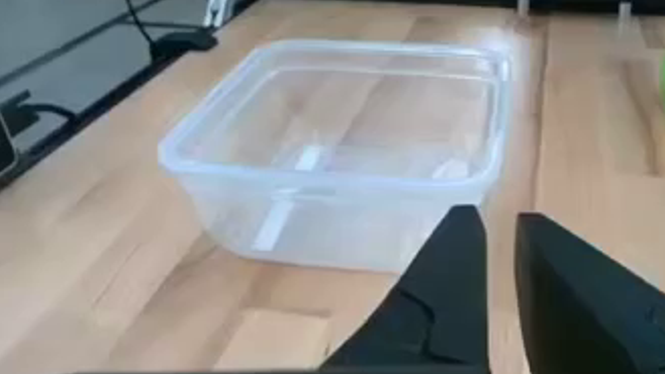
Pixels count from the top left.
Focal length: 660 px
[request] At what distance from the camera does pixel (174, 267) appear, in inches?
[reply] The camera is 15 in from pixel (174, 267).
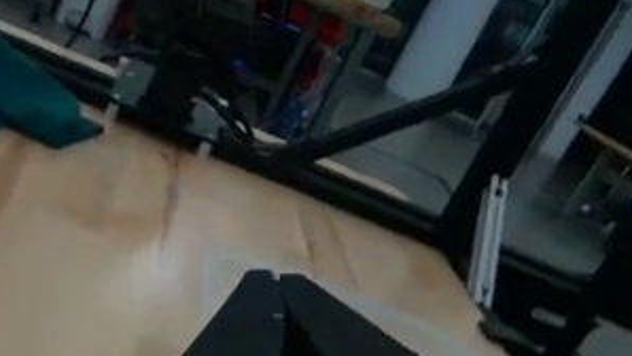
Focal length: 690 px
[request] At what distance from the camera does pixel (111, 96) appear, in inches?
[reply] The camera is 29 in from pixel (111, 96).
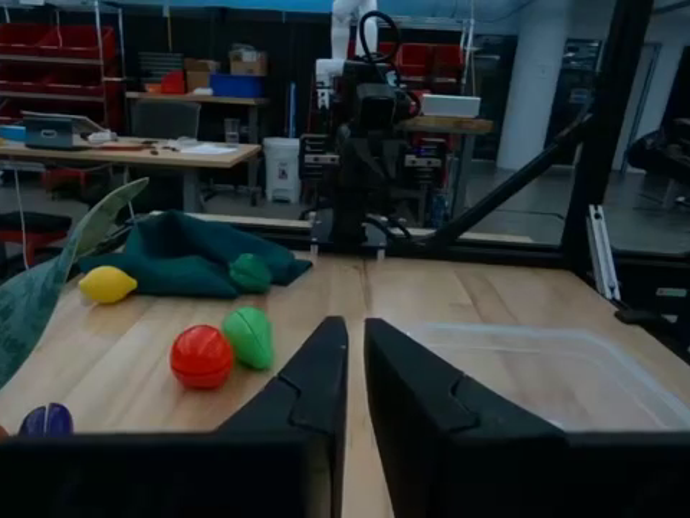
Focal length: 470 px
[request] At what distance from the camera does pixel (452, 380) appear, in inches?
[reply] The camera is 3 in from pixel (452, 380).
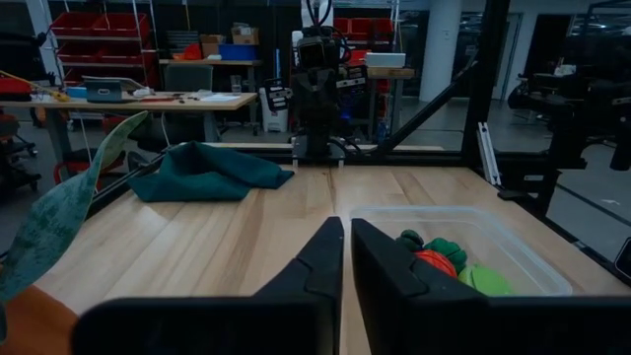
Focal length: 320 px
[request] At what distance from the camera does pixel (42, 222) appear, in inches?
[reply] The camera is 6 in from pixel (42, 222).
